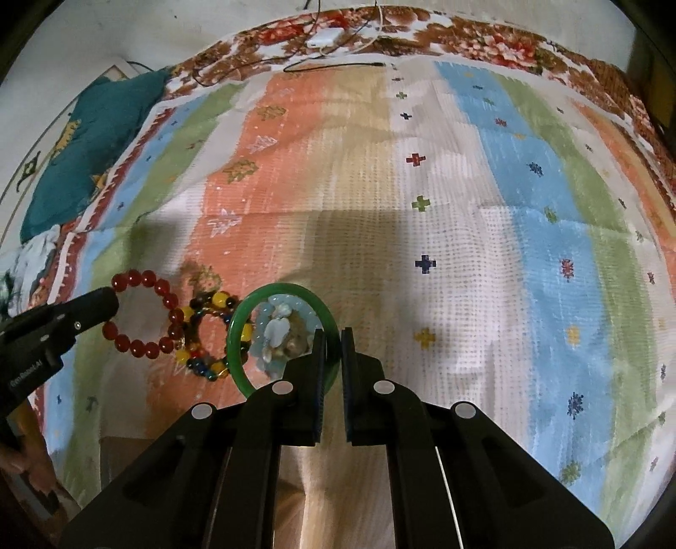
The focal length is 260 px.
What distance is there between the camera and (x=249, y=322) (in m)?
0.194

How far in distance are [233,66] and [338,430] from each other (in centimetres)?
79.6

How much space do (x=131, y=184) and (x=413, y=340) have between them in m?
0.505

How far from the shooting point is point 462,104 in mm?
280

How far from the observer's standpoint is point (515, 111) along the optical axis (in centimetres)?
27.3

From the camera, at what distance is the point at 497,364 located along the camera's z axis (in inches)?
5.92

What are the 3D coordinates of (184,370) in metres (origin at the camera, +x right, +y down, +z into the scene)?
(-0.129, 0.079, 0.183)

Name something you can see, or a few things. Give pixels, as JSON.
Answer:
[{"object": "green bangle", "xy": [279, 334]}]

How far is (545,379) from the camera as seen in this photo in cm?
13.5

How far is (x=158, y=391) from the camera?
175mm

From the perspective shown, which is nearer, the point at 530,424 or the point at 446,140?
the point at 530,424

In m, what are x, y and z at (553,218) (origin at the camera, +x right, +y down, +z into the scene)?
(0.211, -0.057, 0.183)

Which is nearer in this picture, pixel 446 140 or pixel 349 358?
pixel 349 358

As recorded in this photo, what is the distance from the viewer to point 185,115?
1.359 feet

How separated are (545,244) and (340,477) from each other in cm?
24.7

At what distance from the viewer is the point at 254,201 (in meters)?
0.250

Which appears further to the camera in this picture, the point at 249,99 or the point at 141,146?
the point at 141,146

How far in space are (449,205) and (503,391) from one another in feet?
0.517
